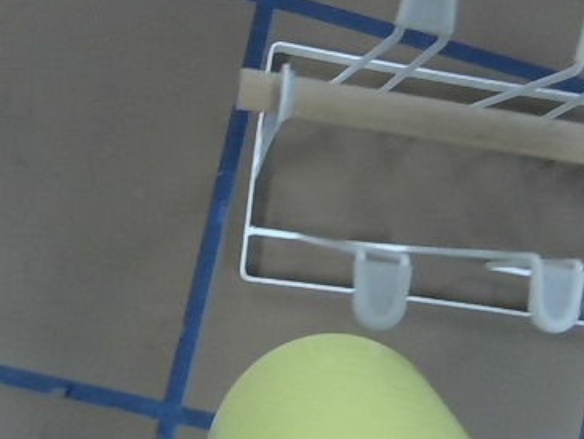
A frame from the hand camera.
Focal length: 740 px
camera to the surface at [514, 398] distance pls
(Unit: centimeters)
41.9 centimeters
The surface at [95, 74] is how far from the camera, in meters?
0.412 meters
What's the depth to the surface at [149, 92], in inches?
16.3 inches
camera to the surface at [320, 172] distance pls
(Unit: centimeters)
41.7 centimeters
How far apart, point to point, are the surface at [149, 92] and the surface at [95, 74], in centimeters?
3.0 centimeters
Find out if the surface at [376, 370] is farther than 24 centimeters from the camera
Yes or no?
no
